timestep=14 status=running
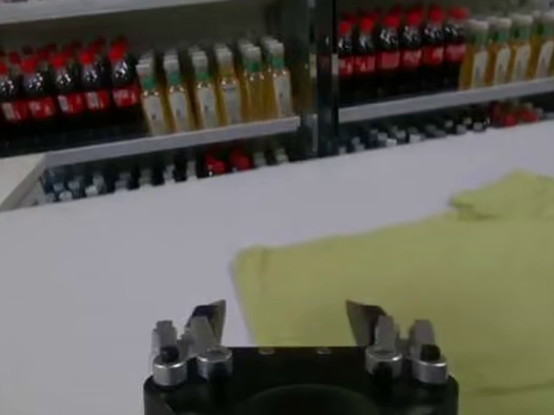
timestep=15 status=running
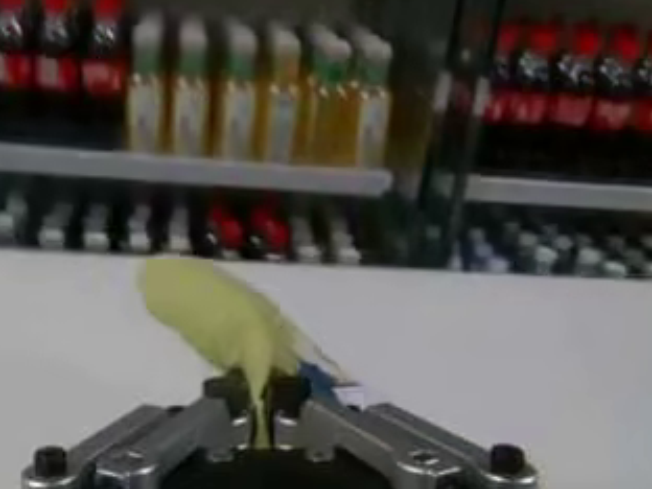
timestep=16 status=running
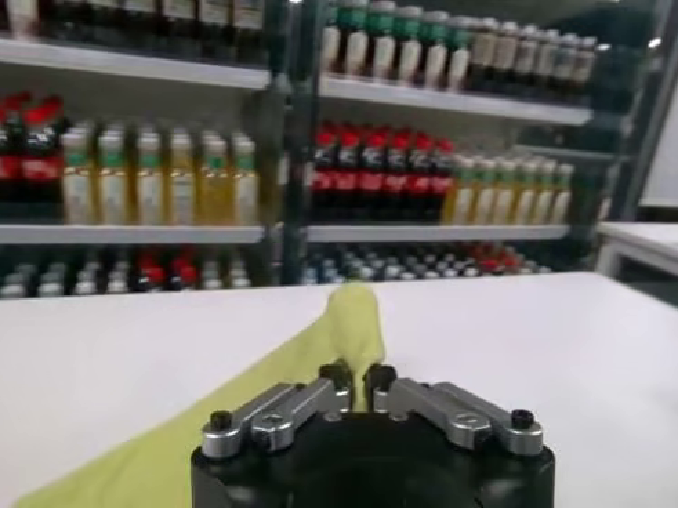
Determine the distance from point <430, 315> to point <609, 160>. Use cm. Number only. 106.8
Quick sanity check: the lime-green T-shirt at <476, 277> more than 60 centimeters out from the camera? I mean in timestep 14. No
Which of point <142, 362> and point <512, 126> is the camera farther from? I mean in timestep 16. point <512, 126>
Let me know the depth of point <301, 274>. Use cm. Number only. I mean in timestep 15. 60.6
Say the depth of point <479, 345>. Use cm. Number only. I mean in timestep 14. 32.4
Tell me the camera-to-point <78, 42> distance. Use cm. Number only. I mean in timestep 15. 99.7
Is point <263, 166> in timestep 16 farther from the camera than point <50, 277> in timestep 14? Yes
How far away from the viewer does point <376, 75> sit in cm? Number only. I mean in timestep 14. 119.2
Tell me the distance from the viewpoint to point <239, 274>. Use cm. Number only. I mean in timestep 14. 42.2
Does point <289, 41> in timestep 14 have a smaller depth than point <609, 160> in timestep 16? Yes
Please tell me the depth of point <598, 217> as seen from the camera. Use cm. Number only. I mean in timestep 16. 139.7
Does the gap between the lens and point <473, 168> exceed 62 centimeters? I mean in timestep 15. Yes
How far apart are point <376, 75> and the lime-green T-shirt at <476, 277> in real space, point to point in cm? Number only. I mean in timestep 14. 92.5
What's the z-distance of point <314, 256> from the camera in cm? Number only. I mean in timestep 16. 141.2
